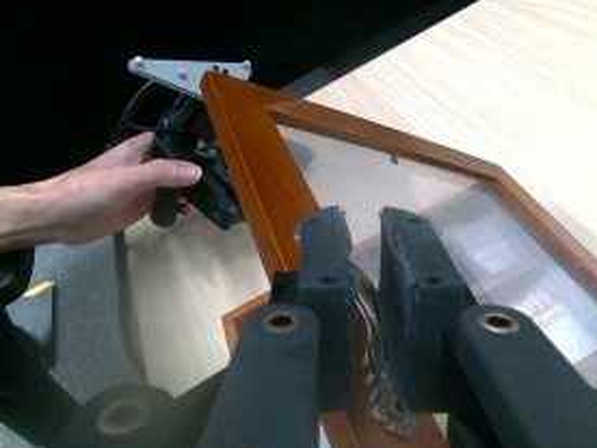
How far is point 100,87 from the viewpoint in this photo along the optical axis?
905mm

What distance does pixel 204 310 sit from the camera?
1.265ft

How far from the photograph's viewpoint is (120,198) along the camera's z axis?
354 mm

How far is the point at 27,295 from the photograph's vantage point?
5.247 ft

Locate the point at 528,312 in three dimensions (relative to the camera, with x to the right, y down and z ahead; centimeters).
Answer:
(12.3, 4.7, 24.4)

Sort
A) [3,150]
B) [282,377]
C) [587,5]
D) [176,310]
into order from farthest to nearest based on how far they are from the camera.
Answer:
[3,150] > [587,5] > [176,310] > [282,377]

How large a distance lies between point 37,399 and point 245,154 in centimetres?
42.4

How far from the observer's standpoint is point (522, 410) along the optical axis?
5.4cm

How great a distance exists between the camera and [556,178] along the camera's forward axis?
1.116 ft

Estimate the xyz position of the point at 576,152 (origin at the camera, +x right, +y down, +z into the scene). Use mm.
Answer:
(213, -55, 348)

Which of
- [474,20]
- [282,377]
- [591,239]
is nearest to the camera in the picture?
[282,377]

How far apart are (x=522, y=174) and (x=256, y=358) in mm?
345

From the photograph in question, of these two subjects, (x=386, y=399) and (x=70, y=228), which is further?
(x=70, y=228)

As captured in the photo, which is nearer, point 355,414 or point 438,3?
point 355,414

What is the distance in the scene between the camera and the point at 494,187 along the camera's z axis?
31.0cm

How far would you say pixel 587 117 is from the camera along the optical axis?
1.199 ft

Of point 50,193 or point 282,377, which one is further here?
point 50,193

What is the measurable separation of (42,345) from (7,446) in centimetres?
28.4

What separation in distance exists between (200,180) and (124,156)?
68mm

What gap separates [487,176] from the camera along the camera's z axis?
0.311 m

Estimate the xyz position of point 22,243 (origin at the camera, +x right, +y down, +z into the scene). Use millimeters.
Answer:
(-213, 15, 372)

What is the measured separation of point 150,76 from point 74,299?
139.7 cm
